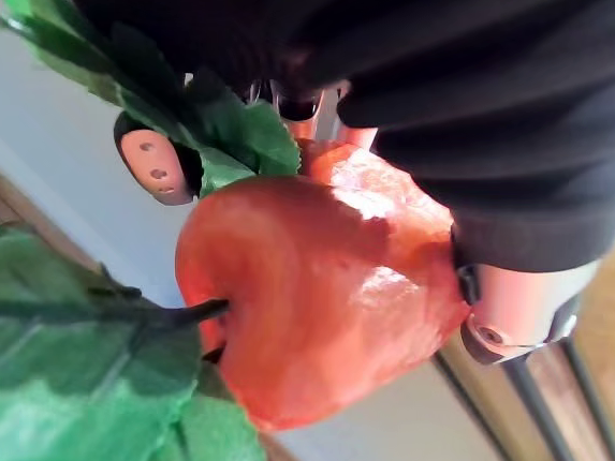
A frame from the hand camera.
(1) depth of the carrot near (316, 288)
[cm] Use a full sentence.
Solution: From the viewpoint of this photo, the carrot near (316, 288) is 6.4 centimeters away.
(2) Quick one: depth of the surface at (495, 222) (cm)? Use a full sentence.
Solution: The distance between the lens and the surface at (495, 222) is 6.2 centimeters.
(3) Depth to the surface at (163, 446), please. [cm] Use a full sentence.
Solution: The range from the camera to the surface at (163, 446) is 4.6 centimeters.
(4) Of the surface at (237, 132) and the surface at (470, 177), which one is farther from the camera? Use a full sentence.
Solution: As for the surface at (470, 177) and the surface at (237, 132), the farther away is the surface at (237, 132).
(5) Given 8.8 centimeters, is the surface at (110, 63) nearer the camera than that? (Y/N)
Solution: Y.
